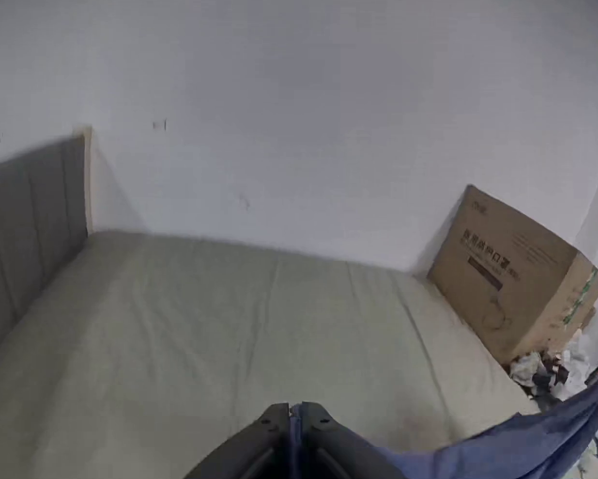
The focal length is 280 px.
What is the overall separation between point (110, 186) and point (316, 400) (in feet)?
3.149

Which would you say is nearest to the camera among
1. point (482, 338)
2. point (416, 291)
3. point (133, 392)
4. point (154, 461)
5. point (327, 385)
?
point (154, 461)

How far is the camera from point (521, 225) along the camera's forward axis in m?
0.812

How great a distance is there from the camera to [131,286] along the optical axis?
646 millimetres

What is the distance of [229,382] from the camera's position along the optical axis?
46.7 centimetres

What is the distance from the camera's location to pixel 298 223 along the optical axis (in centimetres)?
104.6

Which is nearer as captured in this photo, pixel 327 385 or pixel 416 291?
pixel 327 385

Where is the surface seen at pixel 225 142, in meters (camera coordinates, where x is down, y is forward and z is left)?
(-0.331, 0.877, 0.239)

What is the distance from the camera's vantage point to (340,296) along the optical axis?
86.3cm

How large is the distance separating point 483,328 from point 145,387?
1114mm

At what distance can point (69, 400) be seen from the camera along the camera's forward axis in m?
0.314

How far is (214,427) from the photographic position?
0.372 meters

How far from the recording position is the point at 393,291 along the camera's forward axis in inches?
39.56

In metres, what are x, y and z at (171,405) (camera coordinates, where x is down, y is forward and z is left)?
(0.281, 0.386, 0.228)

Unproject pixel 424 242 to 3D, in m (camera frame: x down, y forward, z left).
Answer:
(-0.002, 1.190, -0.574)

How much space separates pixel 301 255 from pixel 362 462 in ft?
3.339

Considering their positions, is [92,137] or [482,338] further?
[482,338]

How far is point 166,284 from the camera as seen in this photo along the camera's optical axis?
693 millimetres

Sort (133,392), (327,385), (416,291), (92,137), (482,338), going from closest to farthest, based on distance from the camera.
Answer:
(133,392) < (327,385) < (92,137) < (482,338) < (416,291)

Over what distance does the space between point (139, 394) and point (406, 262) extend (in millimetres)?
1160

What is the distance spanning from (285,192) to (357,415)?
755mm

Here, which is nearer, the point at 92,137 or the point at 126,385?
the point at 126,385

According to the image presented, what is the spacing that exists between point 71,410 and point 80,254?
577mm
